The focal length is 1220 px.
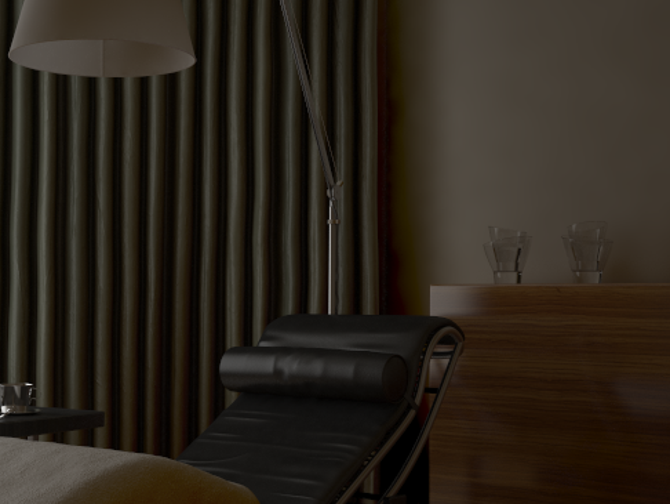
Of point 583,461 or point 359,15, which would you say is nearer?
point 583,461

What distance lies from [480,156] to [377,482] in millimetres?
1203

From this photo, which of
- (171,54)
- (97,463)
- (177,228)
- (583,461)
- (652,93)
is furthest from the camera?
(177,228)

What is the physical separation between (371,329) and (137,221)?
1199 mm

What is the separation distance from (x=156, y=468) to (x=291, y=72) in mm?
2220

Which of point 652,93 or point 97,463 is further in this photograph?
point 652,93

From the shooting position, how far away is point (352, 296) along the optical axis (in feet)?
14.3

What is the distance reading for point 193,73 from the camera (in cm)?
433

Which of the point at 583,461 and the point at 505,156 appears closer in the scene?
the point at 583,461

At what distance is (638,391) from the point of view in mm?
3566

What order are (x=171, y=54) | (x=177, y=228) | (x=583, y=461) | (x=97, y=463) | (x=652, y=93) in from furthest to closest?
(x=177, y=228) > (x=652, y=93) > (x=583, y=461) > (x=171, y=54) > (x=97, y=463)

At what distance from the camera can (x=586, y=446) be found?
3651mm

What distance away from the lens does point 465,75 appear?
444 cm

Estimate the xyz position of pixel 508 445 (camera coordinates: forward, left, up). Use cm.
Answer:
(380, -52, -59)

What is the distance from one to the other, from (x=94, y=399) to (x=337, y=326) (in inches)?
44.5

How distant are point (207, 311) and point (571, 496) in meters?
1.41

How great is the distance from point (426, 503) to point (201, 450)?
4.59 feet

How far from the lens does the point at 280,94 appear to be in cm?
440

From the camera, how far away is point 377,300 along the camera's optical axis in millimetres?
4353

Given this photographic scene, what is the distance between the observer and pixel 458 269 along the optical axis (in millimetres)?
4427

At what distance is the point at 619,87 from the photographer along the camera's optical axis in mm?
4105

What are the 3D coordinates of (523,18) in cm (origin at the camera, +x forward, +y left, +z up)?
(432, -65, 81)

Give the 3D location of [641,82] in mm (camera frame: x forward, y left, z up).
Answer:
(4065, -986, 550)
